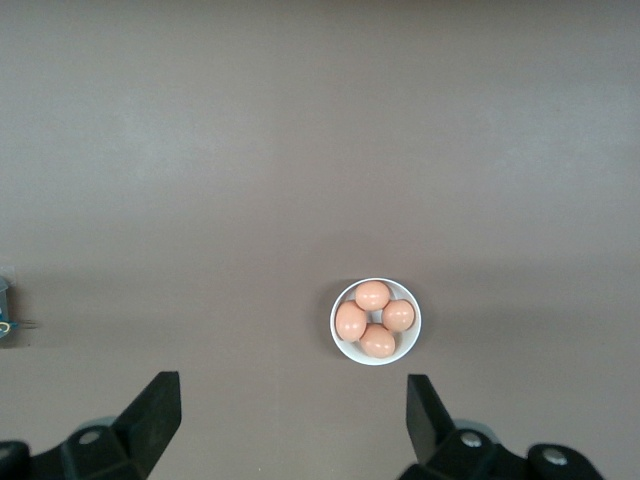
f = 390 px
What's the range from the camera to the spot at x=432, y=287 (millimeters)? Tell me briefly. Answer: From where the picture was taken, the spot at x=432, y=287 is about 545 mm away.
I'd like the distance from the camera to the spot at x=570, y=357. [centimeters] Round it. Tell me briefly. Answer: From the lens, the spot at x=570, y=357 is about 56 cm away.
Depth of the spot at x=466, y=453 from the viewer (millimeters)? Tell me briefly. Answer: The camera is separated from the spot at x=466, y=453 by 98 mm.
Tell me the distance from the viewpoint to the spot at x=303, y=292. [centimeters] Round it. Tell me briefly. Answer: The camera is separated from the spot at x=303, y=292 by 55 cm.
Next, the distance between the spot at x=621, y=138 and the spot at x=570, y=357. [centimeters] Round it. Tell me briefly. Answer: Measured in 3D, the distance from the spot at x=621, y=138 to the spot at x=570, y=357 is 31 cm.
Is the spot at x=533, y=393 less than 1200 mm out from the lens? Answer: Yes
